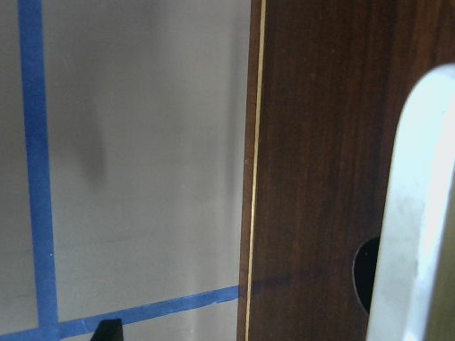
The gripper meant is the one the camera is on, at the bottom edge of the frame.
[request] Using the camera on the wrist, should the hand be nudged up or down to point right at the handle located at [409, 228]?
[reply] Up
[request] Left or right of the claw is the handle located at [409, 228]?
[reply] Right
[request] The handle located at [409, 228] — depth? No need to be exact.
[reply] 11 centimetres
